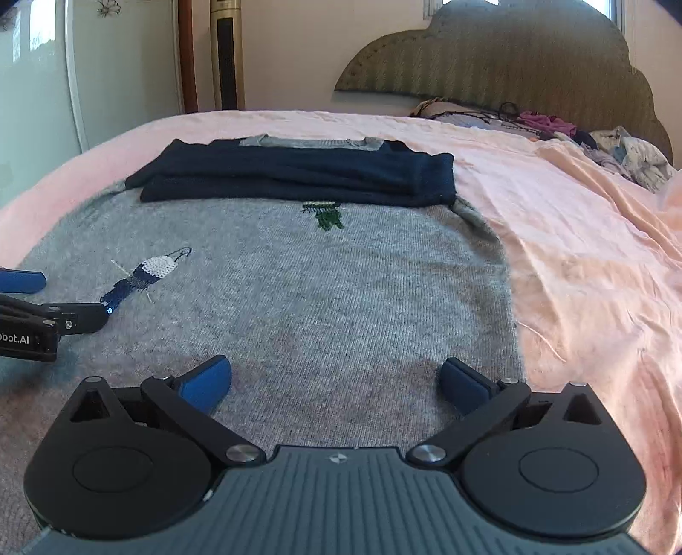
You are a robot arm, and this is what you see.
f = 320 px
Query: Which object has the greater depth, the surface at (425,435) or the pink bedspread @ (576,256)?
[1] the surface at (425,435) [2] the pink bedspread @ (576,256)
Result: 2
Query: What's the distance from my viewpoint to the small grey sweater @ (341,278)?
[1] 18.7 cm [2] 10.3 cm
Result: 1
Query: Okay, the surface at (355,68) versus the surface at (324,416): which one's closer to the camera?
[1] the surface at (355,68) [2] the surface at (324,416)
Result: 2
Query: Estimate the true distance between the pink bedspread @ (576,256) and the small grey sweater @ (341,278).
[1] 10.9 cm [2] 37.0 cm [3] 20.1 cm [4] 68.0 cm
Result: 3
Query: How far away does the surface at (364,147) sit from the point where this was shot?
[1] 18.9 cm [2] 9.1 cm [3] 39.3 cm
Result: 3
Query: What's the distance to the surface at (559,417) from the camera position?
[1] 17.2 cm [2] 10.3 cm [3] 6.2 cm
Result: 3
Query: Between the surface at (559,417) and the surface at (364,147), what's the distance?
[1] 5.5 cm [2] 39.7 cm [3] 10.6 cm [4] 20.5 cm
Result: 2
